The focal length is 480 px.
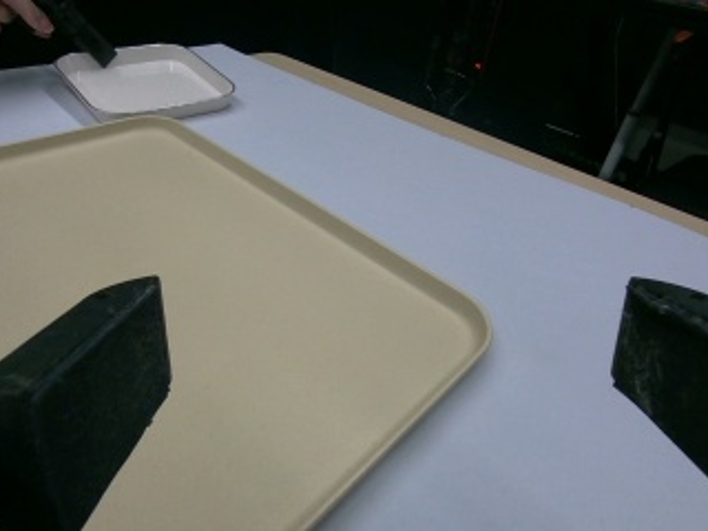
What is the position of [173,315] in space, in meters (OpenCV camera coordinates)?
(-0.101, 0.028, 0.267)

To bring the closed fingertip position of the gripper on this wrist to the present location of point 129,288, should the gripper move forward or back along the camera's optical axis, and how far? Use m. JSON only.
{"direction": "back", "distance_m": 0.029}

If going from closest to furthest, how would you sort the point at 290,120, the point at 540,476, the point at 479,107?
the point at 540,476
the point at 290,120
the point at 479,107

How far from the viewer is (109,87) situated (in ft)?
1.740

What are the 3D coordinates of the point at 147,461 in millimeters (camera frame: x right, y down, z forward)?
(-86, 82, 199)

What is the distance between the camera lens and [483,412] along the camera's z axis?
0.787 feet

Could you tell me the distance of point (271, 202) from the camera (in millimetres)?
370

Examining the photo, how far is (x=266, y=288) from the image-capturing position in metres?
0.292

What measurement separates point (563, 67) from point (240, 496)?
2.001 m

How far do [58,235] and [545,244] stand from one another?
34.5 centimetres

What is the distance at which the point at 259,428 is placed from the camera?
0.217 metres

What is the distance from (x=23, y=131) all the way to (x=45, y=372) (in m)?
0.468

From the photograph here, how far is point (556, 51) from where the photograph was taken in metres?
1.788

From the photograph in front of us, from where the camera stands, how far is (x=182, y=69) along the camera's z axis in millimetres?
589

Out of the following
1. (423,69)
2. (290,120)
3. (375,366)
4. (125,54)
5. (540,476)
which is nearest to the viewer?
(540,476)

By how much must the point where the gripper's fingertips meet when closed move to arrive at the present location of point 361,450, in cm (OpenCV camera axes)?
(-0.4, 7.6, 10.2)

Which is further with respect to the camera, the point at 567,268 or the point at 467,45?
the point at 467,45

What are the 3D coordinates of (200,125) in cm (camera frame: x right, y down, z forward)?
(-15.4, -14.0, 47.8)

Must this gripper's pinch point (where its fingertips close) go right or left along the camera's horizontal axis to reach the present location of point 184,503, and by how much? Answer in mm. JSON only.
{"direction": "left", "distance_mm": 74}

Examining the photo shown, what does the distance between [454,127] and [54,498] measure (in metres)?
0.584

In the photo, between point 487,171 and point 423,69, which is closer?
point 487,171

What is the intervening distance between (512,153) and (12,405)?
0.547 m

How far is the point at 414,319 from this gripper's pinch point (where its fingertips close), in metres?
0.176

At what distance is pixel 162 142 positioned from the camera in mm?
431

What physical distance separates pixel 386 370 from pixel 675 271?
0.831ft

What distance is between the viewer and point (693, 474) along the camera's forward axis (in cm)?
22.4

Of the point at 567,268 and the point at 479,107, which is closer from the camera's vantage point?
the point at 567,268
